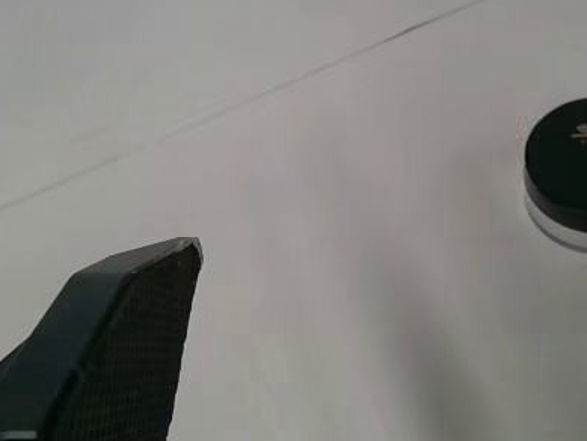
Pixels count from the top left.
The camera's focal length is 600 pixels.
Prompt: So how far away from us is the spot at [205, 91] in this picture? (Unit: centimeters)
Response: 33.4 cm

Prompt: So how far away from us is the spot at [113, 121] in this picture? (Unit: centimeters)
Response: 34.7 cm

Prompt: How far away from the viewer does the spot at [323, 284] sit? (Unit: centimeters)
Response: 23.4 cm

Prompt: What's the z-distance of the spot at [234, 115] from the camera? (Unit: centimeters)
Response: 31.5 cm

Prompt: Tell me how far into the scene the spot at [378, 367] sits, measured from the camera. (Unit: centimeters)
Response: 20.7 cm

